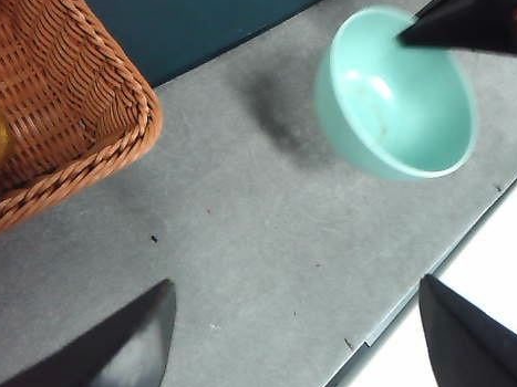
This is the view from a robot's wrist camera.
If I nudge the gripper to the left, will it move away from the wicker basket at pixel (81,108)?
1. No
2. Yes
1.
Taking the wicker basket at pixel (81,108) as the fixed target, in which direction, right or left, must the bowl at pixel (395,108) travel within the frame?
1. left
2. right
1.
i'm wondering: would 36 centimeters forward take the fingertips past the wicker basket at pixel (81,108)?
1. No
2. Yes
2.
